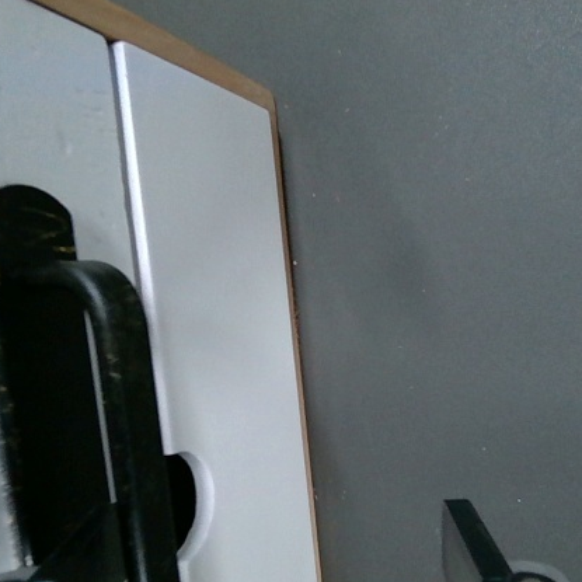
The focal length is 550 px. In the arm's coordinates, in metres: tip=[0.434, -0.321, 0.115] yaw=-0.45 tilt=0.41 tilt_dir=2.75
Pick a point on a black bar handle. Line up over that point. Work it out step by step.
Black bar handle: pixel (126, 410)
Where the gripper would land: (399, 425)
Gap right in the picture ≈ -0.023 m
Gap up in the picture ≈ 0.047 m
Picture right, in the arm's axes = (cos(yaw), sin(yaw)) = (cos(-0.45), sin(-0.45)) = (0.900, -0.435)
Picture up, in the arm's axes = (-sin(yaw), cos(yaw)) = (0.435, 0.900)
Move = gap right × picture right + gap up × picture up = -0.023 × (0.900, -0.435) + 0.047 × (0.435, 0.900) = (0.000, 0.052) m
Goal = tip + move = (0.434, -0.321) + (0.000, 0.052) = (0.434, -0.269) m
Length of the move = √(0.000² + 0.052²) = 0.052 m
Lined up to begin with (within 0.02 m)? 0.052 ≥ 0.02, so no
